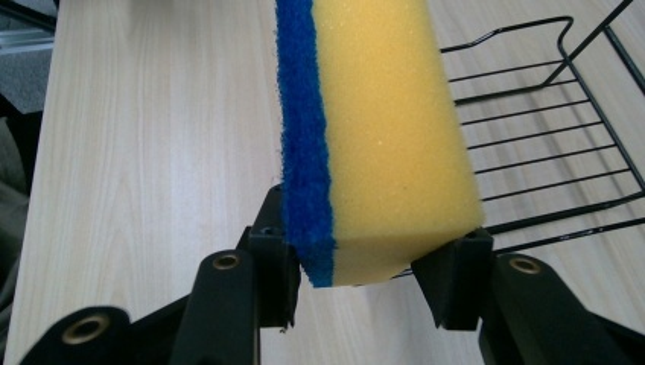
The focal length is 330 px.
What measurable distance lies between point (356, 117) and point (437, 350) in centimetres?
19.8

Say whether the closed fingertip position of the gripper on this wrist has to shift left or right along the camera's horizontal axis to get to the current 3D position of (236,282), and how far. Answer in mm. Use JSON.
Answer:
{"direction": "left", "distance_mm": 25}

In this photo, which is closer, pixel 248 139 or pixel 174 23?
pixel 248 139

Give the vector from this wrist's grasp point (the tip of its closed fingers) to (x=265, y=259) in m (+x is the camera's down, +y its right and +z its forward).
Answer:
(0.011, -0.021, -0.039)

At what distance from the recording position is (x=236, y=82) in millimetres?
283

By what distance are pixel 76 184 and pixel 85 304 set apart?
9.2 centimetres

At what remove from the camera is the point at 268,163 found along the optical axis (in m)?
0.255

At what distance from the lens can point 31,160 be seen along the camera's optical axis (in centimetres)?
35.7

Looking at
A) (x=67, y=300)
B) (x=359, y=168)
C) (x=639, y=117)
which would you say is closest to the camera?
(x=359, y=168)

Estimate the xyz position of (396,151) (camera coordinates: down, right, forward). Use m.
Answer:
(-0.006, 0.014, 0.062)

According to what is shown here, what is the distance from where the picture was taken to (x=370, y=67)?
0.066 metres

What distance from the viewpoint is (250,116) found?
270 millimetres

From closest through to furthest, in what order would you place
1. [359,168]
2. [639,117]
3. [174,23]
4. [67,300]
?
1. [359,168]
2. [67,300]
3. [639,117]
4. [174,23]

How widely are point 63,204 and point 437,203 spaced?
0.939 feet

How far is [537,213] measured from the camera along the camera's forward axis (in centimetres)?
23.6

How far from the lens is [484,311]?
0.238 feet

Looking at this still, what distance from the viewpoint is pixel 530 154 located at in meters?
0.252

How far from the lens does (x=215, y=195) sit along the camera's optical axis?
0.247 metres

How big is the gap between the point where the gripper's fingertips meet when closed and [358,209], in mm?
54

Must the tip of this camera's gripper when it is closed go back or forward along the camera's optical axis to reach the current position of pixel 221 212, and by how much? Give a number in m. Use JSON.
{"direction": "forward", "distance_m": 0.130}

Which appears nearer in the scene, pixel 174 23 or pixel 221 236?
pixel 221 236

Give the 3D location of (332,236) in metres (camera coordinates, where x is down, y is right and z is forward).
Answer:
(0.009, 0.002, 0.057)

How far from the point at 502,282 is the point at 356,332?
6.51 inches

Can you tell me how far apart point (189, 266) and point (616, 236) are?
29.9 centimetres

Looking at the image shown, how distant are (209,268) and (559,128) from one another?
291 mm

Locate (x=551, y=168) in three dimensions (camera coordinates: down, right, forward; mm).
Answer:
(-11, 174, 249)

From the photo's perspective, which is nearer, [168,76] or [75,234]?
[75,234]
